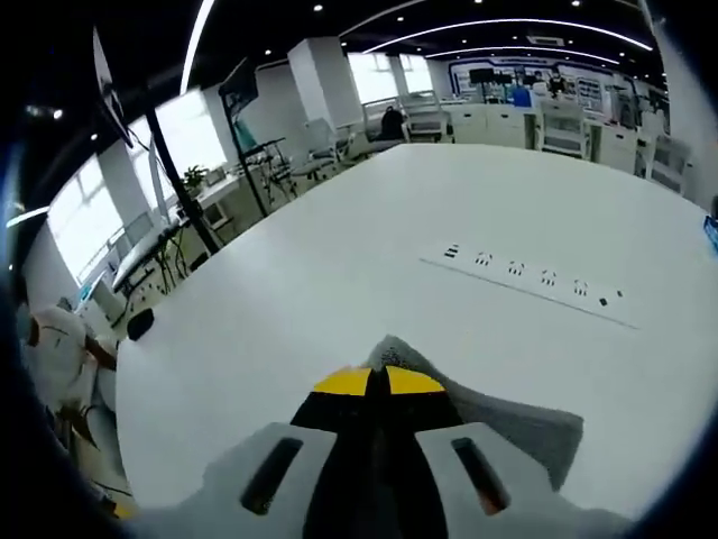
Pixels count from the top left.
Q: Please report the distance between the lens and the spot at pixel (209, 182). Use mm. Tell me briefly.
A: Roughly 2213 mm from the viewpoint.
Q: Which sits further from the lens, the spot at pixel (203, 336) or the spot at pixel (438, 326)? Answer in a sentence.
A: That would be the spot at pixel (203, 336).
Q: how much further back is the spot at pixel (421, 227) compared to the spot at pixel (497, 322)
Use mm. Answer in a sentence.
A: It's 158 mm deeper.
Q: Does the spot at pixel (444, 191) lie beyond 200 mm of the camera? Answer yes or no.
A: Yes
Q: Camera-to-spot at pixel (226, 283) range? Use mm. Answer in a sentence.
A: The camera is 369 mm from the spot at pixel (226, 283).
Q: So how far is the spot at pixel (203, 336) from the spot at pixel (497, 322)? Use mm. Answer in a sentence.
A: I'd say 376 mm.
Q: So how far is the spot at pixel (444, 191) from the spot at pixel (438, 326)? Use mm. Tell me briefly.
A: About 306 mm.
